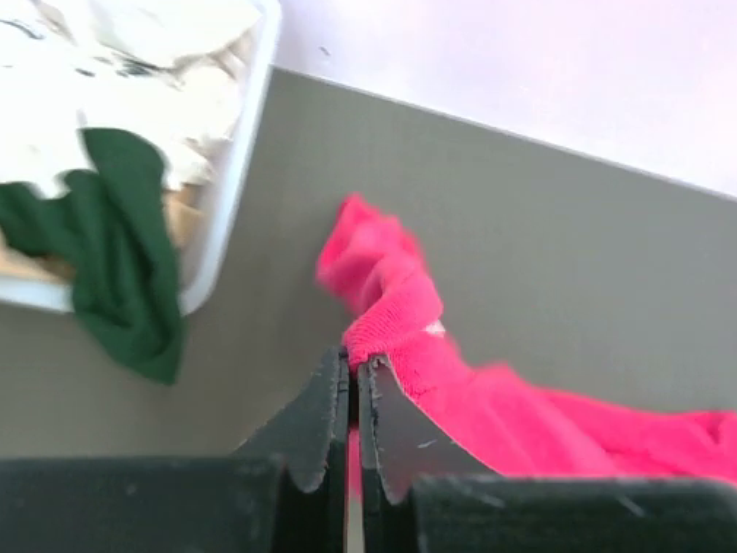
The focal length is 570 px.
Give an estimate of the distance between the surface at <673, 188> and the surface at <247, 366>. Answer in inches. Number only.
23.2
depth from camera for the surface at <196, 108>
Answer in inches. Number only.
18.9
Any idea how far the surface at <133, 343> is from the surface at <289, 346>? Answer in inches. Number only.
7.3
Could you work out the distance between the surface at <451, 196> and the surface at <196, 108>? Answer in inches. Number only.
11.0
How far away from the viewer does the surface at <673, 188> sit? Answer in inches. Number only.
29.0
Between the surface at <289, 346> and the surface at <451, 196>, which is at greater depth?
surface at <451, 196>
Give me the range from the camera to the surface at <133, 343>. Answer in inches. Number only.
12.5
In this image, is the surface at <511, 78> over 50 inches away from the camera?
no
